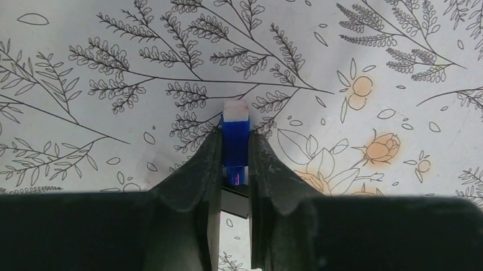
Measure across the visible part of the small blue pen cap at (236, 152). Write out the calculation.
Real span: about 3.9 cm
Edge pixels: (236, 100), (236, 185)
Apparent span = 185 - 100 = 85 px
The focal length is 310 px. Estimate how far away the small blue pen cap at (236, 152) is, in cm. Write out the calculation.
Distance = focal length * real span / apparent span = 310 * 3.9 / 85 = 14.2 cm
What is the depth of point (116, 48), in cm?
13.3
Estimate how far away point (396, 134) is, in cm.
16.4
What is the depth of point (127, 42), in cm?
13.3
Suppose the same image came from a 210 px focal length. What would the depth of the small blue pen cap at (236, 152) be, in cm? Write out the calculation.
Distance = focal length * real span / apparent span = 210 * 3.9 / 85 = 9.6 cm
